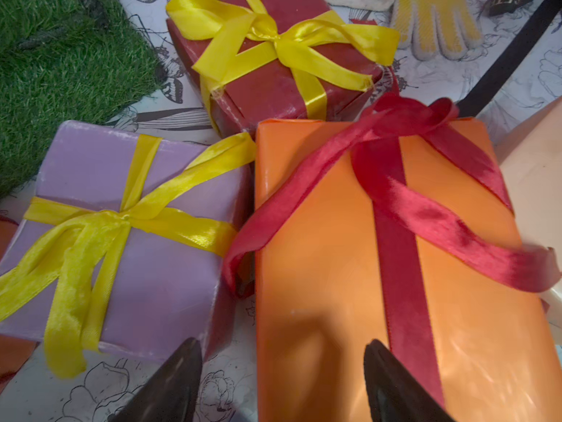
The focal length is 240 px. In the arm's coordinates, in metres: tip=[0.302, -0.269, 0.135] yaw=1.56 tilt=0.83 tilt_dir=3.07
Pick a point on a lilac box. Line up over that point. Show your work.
Lilac box: at (171, 302)
Spot straight below the gripper: (283, 347)
Error right in the picture ≈ -0.062 m
Error up in the picture ≈ 0.018 m
Picture right, in the arm's axes = (cos(yaw), sin(yaw)) = (cos(1.56), sin(1.56)) = (0.011, 1.000)
Picture up, in the arm's axes = (-sin(yaw), cos(yaw)) = (-1.000, 0.011)
Move = error right * picture right + error up * picture up = -0.062 * (0.011, 1.000) + 0.018 * (-1.000, 0.011) = (-0.019, -0.062) m
Target = tip + move = (0.302, -0.269) + (-0.019, -0.062) = (0.283, -0.331) m
Length of the move = sqrt((-0.019)^2 + (-0.062)^2) = 0.065 m
Lined up before moving (within 0.02 m)? 0.065 >= 0.02, so no
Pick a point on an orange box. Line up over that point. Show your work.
Orange box: at (321, 316)
Spot straight below the gripper: (283, 347)
Error right in the picture ≈ 0.018 m
Error up in the picture ≈ 0.011 m
Picture right, in the arm's axes = (cos(yaw), sin(yaw)) = (cos(1.56), sin(1.56)) = (0.011, 1.000)
Picture up, in the arm's axes = (-sin(yaw), cos(yaw)) = (-1.000, 0.011)
Move = error right * picture right + error up * picture up = 0.018 * (0.011, 1.000) + 0.011 * (-1.000, 0.011) = (-0.011, 0.018) m
Target = tip + move = (0.302, -0.269) + (-0.011, 0.018) = (0.291, -0.251) m
Length of the move = sqrt((-0.011)^2 + 0.018^2) = 0.021 m
Lined up before moving (within 0.02 m)? 0.021 >= 0.02, so no
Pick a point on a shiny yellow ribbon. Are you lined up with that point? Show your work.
Shiny yellow ribbon: at (86, 239)
Spot straight below the gripper: (283, 347)
Error right in the picture ≈ -0.110 m
Error up in the picture ≈ 0.050 m
Picture right, in the arm's axes = (cos(yaw), sin(yaw)) = (cos(1.56), sin(1.56)) = (0.011, 1.000)
Picture up, in the arm's axes = (-sin(yaw), cos(yaw)) = (-1.000, 0.011)
Move = error right * picture right + error up * picture up = -0.110 * (0.011, 1.000) + 0.050 * (-1.000, 0.011) = (-0.051, -0.109) m
Target = tip + move = (0.302, -0.269) + (-0.051, -0.109) = (0.251, -0.378) m
Length of the move = sqrt((-0.051)^2 + (-0.109)^2) = 0.120 m
Lined up (within 0.02 m)? 0.120 >= 0.02, so no
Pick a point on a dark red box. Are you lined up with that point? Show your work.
Dark red box: at (263, 96)
Spot straight below the gripper: (283, 347)
Error right in the picture ≈ -0.013 m
Error up in the picture ≈ 0.158 m
Picture right, in the arm's axes = (cos(yaw), sin(yaw)) = (cos(1.56), sin(1.56)) = (0.011, 1.000)
Picture up, in the arm's axes = (-sin(yaw), cos(yaw)) = (-1.000, 0.011)
Move = error right * picture right + error up * picture up = -0.013 * (0.011, 1.000) + 0.158 * (-1.000, 0.011) = (-0.158, -0.011) m
Target = tip + move = (0.302, -0.269) + (-0.158, -0.011) = (0.144, -0.280) m
Length of the move = sqrt((-0.158)^2 + (-0.011)^2) = 0.158 m
Lined up (within 0.02 m)? 0.158 >= 0.02, so no
